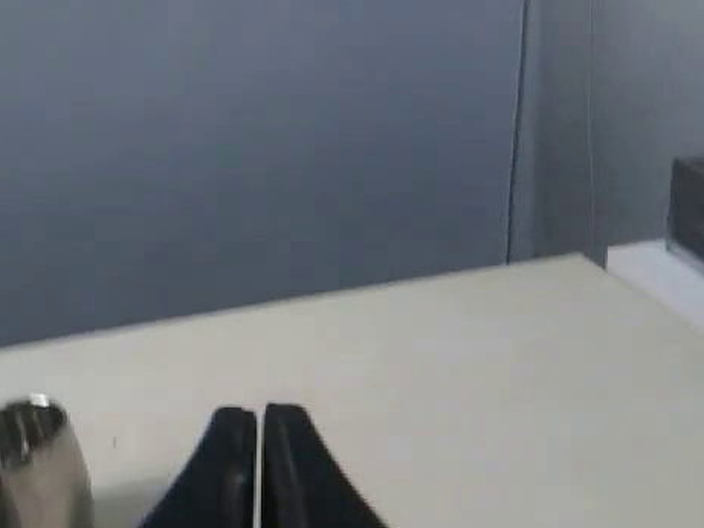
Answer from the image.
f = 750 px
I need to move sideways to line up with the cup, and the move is 12.7 cm to the left.
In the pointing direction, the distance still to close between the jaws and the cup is 23.5 cm.
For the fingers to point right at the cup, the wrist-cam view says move down.
